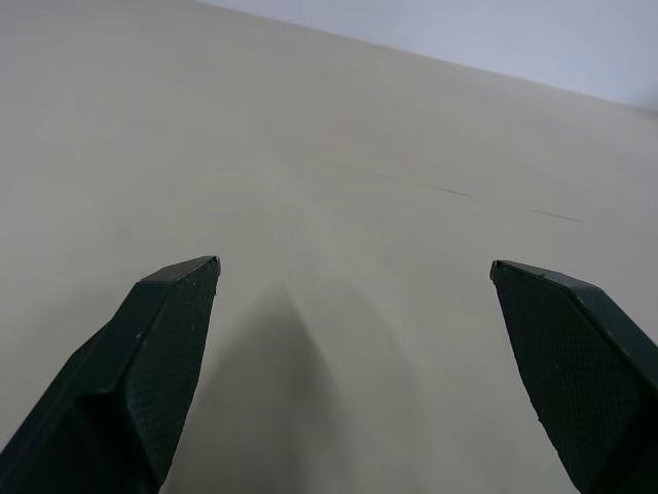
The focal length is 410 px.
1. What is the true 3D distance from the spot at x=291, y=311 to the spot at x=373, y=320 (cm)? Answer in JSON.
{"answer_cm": 2.8}
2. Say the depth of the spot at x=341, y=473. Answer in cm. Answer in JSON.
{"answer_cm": 9.7}
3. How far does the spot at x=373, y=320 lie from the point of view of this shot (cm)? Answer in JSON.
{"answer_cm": 13.7}
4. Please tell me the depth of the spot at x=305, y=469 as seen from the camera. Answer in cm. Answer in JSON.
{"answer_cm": 9.6}
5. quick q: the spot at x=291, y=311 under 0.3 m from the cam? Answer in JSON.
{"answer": true}
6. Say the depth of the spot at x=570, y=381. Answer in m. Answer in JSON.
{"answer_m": 0.071}
